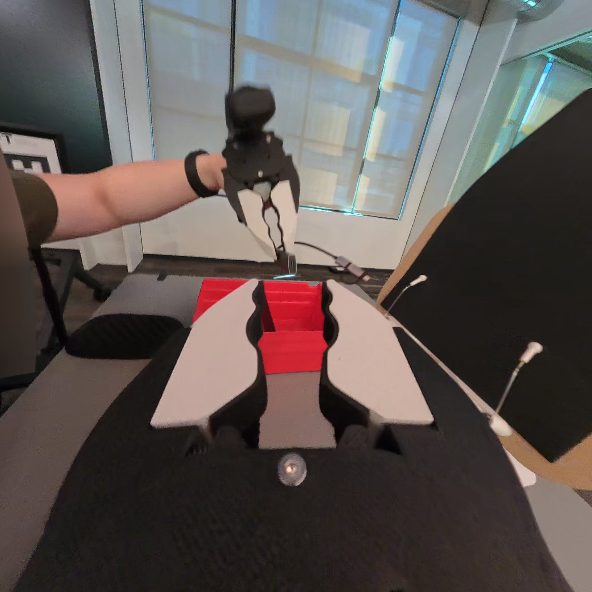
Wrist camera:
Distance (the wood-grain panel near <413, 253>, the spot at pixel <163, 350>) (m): 0.455
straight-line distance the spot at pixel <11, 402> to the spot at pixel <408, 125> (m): 3.810
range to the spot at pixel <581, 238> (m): 0.262
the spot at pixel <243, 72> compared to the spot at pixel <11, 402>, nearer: spot at pixel <11, 402>
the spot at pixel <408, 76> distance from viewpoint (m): 2.707
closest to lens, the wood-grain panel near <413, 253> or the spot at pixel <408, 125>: wood-grain panel near <413, 253>
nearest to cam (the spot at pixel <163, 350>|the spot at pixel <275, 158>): spot at pixel <163, 350>
